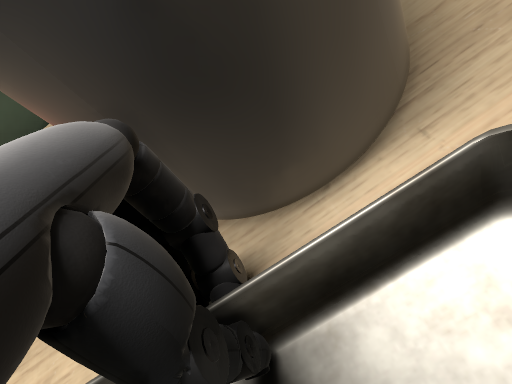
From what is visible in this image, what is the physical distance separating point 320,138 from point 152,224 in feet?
0.29

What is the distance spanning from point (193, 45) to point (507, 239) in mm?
133

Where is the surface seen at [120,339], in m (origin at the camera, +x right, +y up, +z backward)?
(-0.028, -0.031, -0.086)

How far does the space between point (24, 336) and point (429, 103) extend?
0.21 meters

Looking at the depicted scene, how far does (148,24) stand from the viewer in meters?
0.13

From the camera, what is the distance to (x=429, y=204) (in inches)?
5.57

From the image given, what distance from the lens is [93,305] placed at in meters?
0.08

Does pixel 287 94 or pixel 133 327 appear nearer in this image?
pixel 133 327

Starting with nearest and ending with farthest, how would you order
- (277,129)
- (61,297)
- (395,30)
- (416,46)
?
(61,297)
(277,129)
(395,30)
(416,46)

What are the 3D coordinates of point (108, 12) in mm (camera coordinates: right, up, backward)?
(-45, 55, -126)

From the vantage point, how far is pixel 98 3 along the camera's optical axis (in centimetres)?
12.4

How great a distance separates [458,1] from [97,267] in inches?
10.21

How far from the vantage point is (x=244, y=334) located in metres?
0.14

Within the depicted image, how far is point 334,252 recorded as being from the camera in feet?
0.47

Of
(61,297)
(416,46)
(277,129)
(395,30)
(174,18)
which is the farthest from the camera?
(416,46)

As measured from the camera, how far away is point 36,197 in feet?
0.26

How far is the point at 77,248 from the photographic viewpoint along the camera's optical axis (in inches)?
3.14

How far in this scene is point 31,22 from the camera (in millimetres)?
127

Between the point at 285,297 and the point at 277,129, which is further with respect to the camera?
the point at 277,129

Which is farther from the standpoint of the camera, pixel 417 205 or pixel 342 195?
pixel 342 195

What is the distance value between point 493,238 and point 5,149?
15.9 cm

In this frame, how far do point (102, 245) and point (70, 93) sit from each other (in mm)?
93

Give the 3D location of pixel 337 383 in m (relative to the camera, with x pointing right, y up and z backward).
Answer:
(0.031, -0.072, -0.156)
